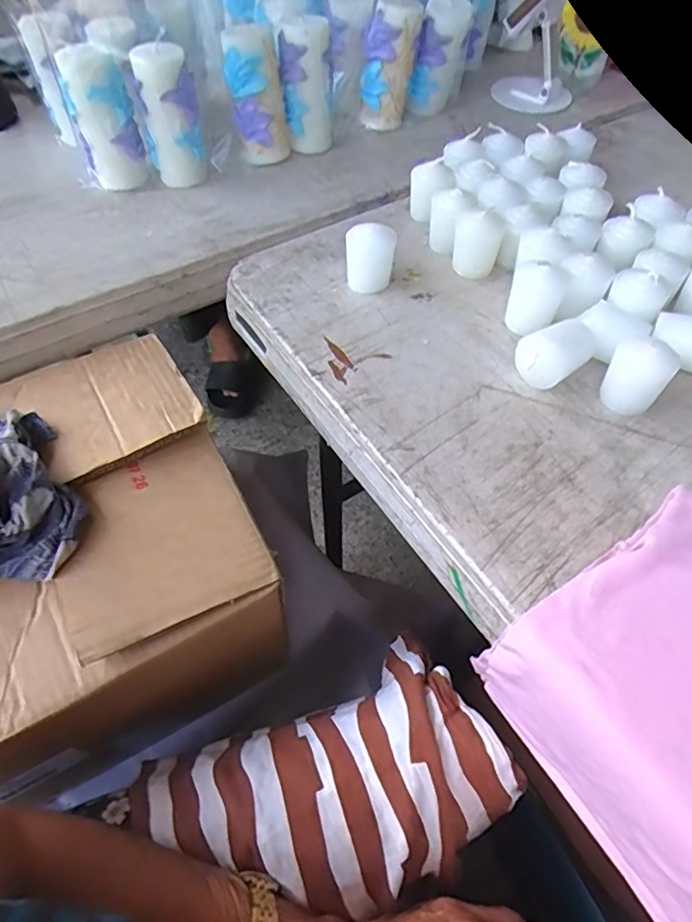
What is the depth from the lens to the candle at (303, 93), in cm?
55.9
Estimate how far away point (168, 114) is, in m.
0.497
